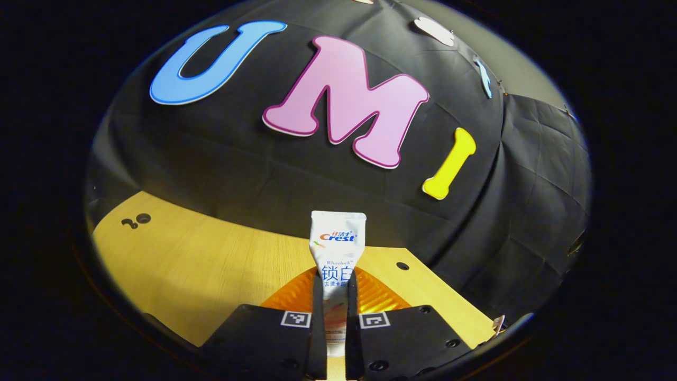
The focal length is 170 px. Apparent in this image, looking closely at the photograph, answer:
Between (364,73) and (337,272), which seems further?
(364,73)

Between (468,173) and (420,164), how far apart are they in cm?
29.4

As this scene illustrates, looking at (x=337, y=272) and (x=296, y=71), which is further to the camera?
(x=296, y=71)

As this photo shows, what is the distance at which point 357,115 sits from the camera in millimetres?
339

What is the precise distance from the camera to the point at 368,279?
11.4cm

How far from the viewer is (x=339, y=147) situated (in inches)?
14.62

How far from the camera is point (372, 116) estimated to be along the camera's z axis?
347 mm

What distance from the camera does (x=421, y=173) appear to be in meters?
0.47

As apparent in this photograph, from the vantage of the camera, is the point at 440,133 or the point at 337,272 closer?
the point at 337,272

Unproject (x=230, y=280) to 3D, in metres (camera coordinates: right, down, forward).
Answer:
(-0.210, 0.189, 0.244)

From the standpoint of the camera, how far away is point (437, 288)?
0.41 m

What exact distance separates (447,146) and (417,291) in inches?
20.56

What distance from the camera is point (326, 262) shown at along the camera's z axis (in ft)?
0.39

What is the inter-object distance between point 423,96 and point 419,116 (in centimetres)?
7.4

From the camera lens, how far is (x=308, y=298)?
8.5cm

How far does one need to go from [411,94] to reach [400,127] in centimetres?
11.6

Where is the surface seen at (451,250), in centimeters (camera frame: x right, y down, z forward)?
(57.6, 31.1, 66.9)
